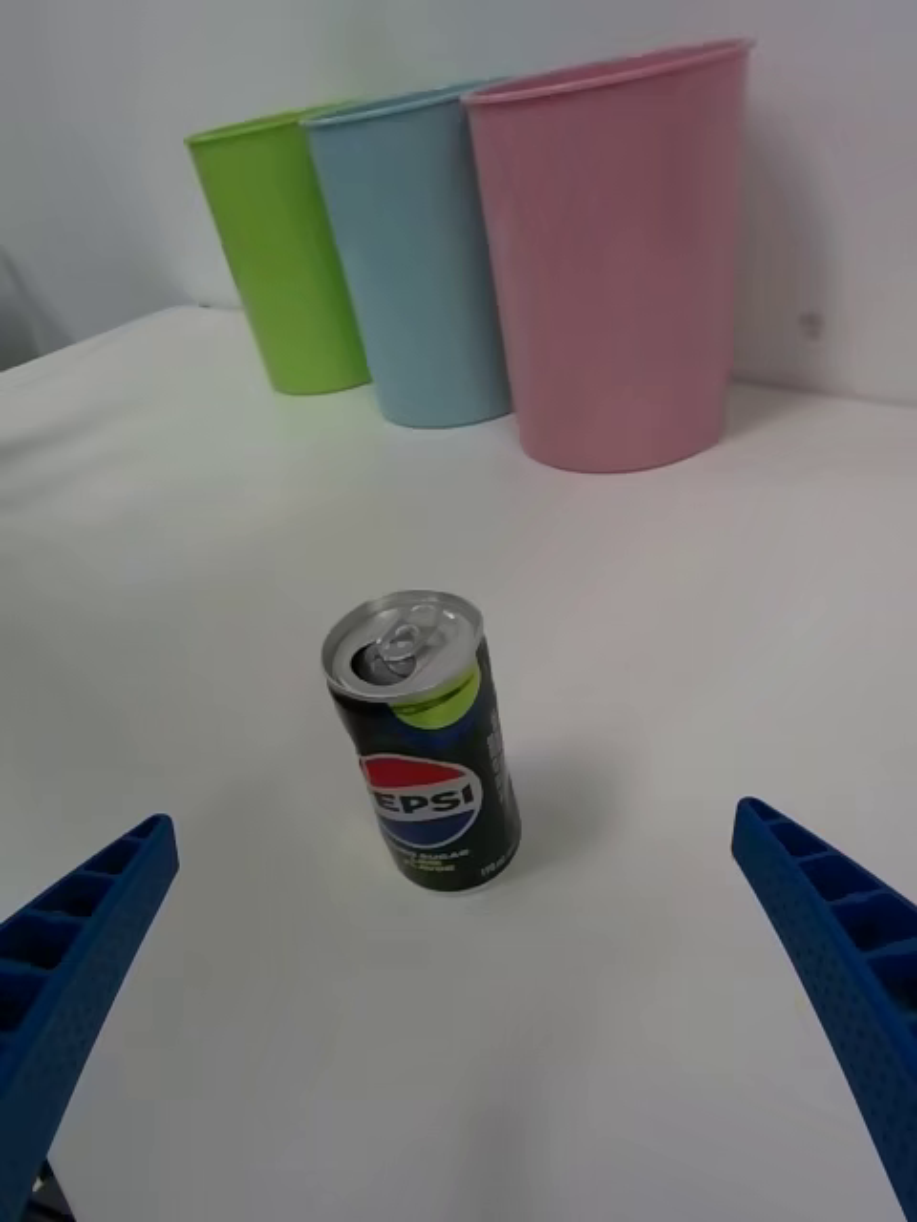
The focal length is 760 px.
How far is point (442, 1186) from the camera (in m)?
0.205
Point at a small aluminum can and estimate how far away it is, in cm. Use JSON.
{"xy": [428, 736], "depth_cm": 22.6}
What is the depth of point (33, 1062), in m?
0.090
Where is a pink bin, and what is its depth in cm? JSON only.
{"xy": [610, 260], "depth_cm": 42.1}
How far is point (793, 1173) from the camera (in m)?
0.195
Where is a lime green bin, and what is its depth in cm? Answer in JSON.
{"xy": [283, 249], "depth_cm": 63.9}
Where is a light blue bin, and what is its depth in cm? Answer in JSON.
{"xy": [409, 260], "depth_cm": 53.0}
